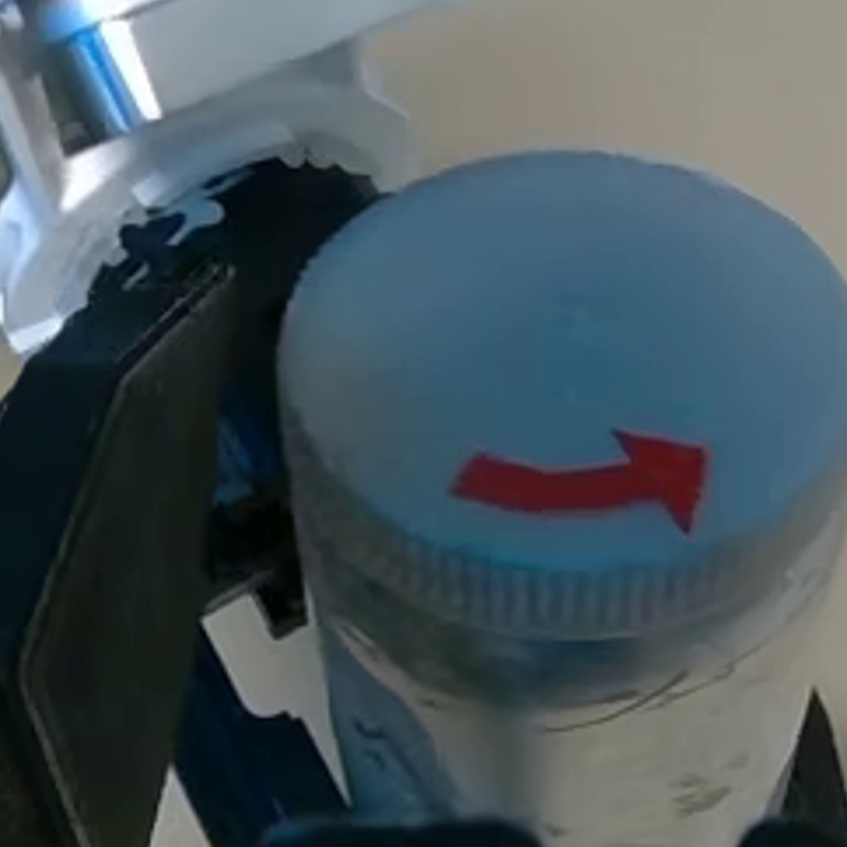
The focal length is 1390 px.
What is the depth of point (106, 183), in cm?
18.9
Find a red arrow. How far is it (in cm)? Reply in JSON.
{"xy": [659, 470], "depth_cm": 11.9}
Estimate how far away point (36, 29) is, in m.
0.132
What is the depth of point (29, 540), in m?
0.085
